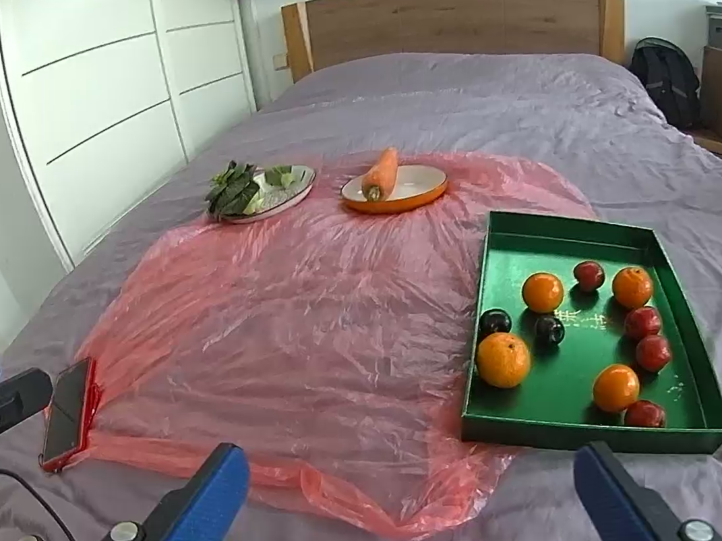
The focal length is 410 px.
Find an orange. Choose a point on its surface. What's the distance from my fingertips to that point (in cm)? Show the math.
Where the fingertips would meet: pixel (414, 442), depth ≈ 12.9 cm
Orange: pixel (502, 356), depth ≈ 30.2 cm
Ahead = object depth − fingertip depth = 30.2 − 12.9 = 17.3 cm
Right of the fingertips ≈ 6.8 cm
Down from the fingertips ≈ -1.7 cm
Straight-line distance = √(ahead² + right² + down²) = √(17.3² + 6.8² + (-1.7)²) = 18.7 cm
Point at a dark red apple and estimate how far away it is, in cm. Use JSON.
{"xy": [652, 350], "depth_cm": 30.4}
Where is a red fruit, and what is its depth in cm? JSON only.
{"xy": [645, 412], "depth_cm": 26.0}
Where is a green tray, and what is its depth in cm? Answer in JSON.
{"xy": [549, 410], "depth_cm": 30.1}
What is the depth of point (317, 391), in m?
0.33
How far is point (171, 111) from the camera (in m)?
1.19
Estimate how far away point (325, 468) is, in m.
0.28
